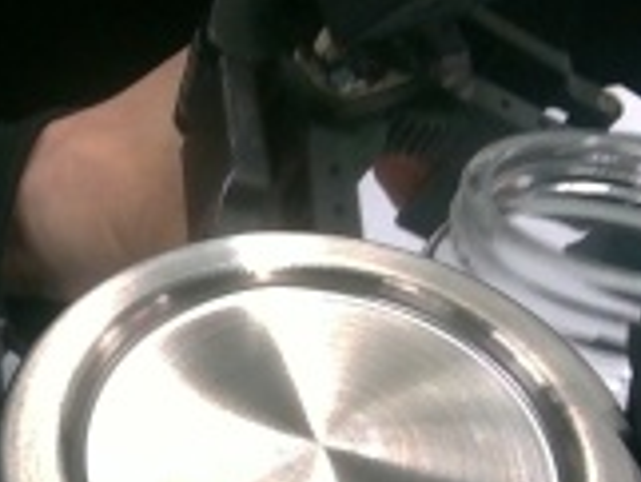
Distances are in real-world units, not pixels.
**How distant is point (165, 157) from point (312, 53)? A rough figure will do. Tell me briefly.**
Just about 55 mm.

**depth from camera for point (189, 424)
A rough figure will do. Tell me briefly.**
It's about 84 mm away.

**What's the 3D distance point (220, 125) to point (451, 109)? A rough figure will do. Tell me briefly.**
Roughly 59 mm in a straight line.

